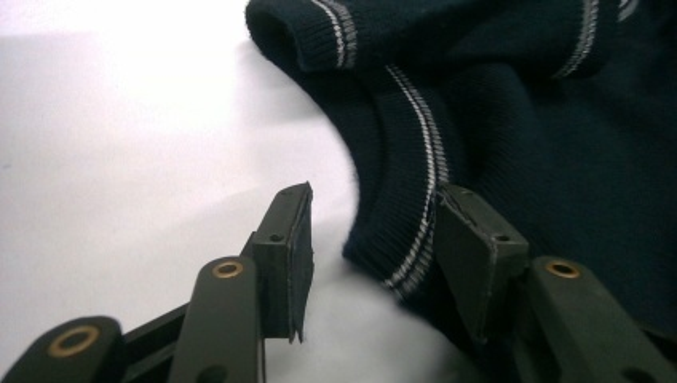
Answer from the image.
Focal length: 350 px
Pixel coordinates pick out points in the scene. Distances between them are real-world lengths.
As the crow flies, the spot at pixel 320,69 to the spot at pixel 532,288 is 0.120 metres.
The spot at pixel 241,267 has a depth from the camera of 0.069 metres.
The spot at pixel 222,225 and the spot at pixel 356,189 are 0.050 metres apart.
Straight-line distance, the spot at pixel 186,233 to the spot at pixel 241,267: 0.054 metres.
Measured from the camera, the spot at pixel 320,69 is 0.151 metres away.
